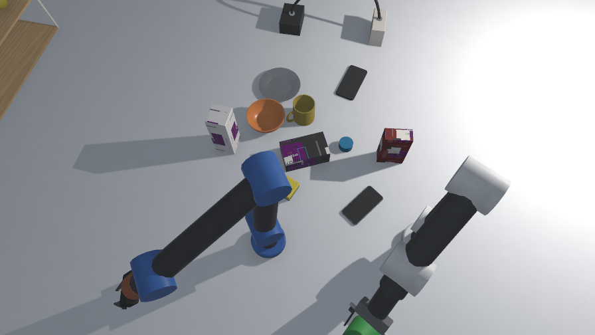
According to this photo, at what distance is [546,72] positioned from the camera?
5.308 feet

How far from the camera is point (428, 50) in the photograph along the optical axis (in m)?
1.67

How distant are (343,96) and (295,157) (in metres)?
0.35

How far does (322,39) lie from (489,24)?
715 mm

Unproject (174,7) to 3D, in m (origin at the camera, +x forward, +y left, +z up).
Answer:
(1.790, 0.541, 0.701)

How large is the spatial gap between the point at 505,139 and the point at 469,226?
1.243ft

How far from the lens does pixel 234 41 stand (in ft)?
5.59

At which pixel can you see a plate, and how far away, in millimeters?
(279, 84), 1602 millimeters

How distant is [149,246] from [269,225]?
48.7cm

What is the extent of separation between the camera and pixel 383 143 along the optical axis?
1.33 m

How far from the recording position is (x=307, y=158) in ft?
4.58

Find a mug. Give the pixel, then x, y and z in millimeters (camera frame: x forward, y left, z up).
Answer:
[303,106], at (1547, -21, 230)

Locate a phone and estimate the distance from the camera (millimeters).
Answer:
(362,205), 1381 millimeters

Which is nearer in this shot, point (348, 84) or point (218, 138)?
point (218, 138)

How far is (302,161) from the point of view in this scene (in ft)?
4.61

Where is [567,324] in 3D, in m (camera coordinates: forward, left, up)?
(1.221, -0.809, -0.468)

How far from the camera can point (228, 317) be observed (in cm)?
124.1

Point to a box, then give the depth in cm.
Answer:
[394, 145], 133.7 cm

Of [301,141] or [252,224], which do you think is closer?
[252,224]

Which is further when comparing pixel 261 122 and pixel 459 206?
pixel 261 122

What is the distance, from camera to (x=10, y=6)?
155.6 centimetres
